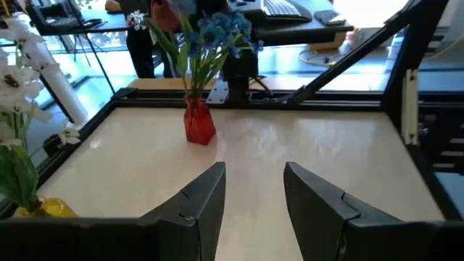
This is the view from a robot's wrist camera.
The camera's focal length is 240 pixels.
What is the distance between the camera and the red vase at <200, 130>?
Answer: 497 mm.
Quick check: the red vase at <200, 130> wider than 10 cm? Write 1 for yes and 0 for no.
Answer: 0
